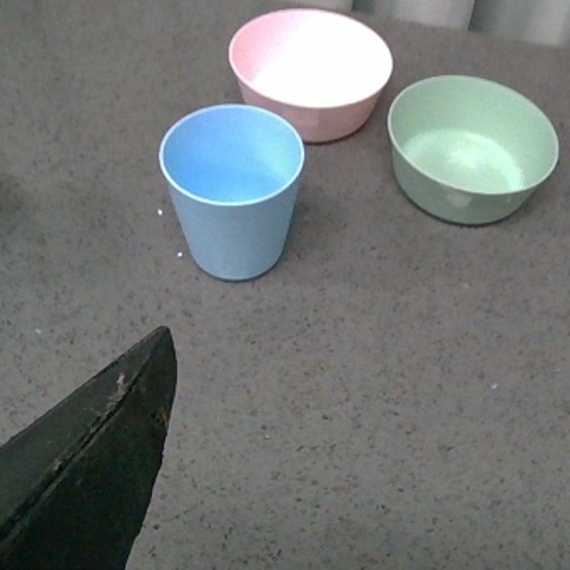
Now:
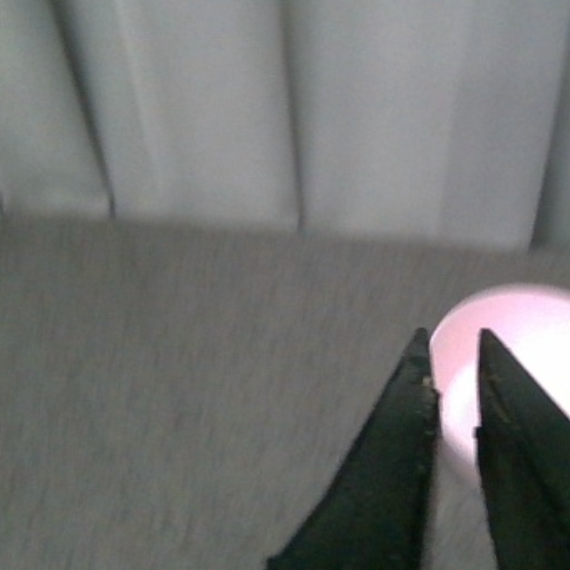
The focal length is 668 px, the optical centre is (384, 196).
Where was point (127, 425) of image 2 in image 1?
[19, 77]
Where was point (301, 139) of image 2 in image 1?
out of view
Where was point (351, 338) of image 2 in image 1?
[196, 46]
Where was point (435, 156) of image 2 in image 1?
out of view
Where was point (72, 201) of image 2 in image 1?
out of view
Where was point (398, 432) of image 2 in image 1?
on the gripper
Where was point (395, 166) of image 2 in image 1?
out of view
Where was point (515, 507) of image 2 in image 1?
on the gripper
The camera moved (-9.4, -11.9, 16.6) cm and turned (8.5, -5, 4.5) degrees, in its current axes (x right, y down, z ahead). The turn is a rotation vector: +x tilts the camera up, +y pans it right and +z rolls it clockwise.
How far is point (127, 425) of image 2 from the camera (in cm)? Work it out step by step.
Match in image 1: (19, 77)
Lens distortion: small
With the camera's turn undone = (19, 77) rotated by (-8.5, 5, -4.5) degrees = (91, 205)
Disparity in y = 205 - 425 = -220 px
Pixels from centre = 205 - 196 = 9 px
Depth = (focal length * move down - pixels from centre * move ahead) / disparity = (668 * (-11.9) - 9 * 16.6) / (-220) = (-7949.2 - 149.4) / (-220) = -8098.6 / (-220) = 36.8 cm
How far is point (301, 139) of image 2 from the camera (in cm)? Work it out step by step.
Match in image 1: out of view, so can't triangulate
Estimated depth ~ 45.9 cm
